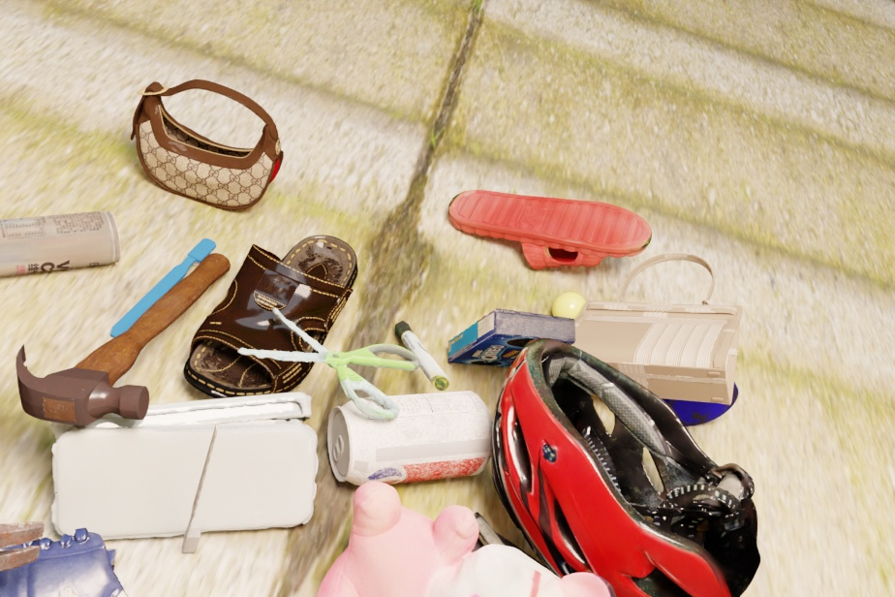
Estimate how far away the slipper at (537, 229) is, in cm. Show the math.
Edge pixels: (449, 219), (650, 240)
Physical size parallel to the image plane ≈ 24.8 cm
Apparent size = sqrt((650 - 449)^2 + (240 - 219)^2) = 202 px
Focal length ≈ 890 px
Depth = focal length * physical size / apparent size = 890 * 24.8 / 202 = 109.3 cm
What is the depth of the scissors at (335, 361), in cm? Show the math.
Edge pixels: (242, 348), (387, 420)
Physical size parallel to the image plane ≈ 14.3 cm
Apparent size = sqrt((387 - 242)^2 + (420 - 348)^2) = 162 px
Depth = focal length * physical size / apparent size = 890 * 14.3 / 162 = 78.6 cm
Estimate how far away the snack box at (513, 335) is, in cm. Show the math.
Edge pixels: (458, 333), (573, 342)
Physical size parallel to the image plane ≈ 11.4 cm
Apparent size = sqrt((573 - 458)^2 + (342 - 333)^2) = 115 px
Depth = focal length * physical size / apparent size = 890 * 11.4 / 115 = 88.2 cm
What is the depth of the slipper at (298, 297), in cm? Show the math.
Edge pixels: (313, 235), (227, 396)
Physical size parallel to the image plane ≈ 18.0 cm
Apparent size = sqrt((313 - 227)^2 + (396 - 235)^2) = 183 px
Depth = focal length * physical size / apparent size = 890 * 18.0 / 183 = 87.5 cm
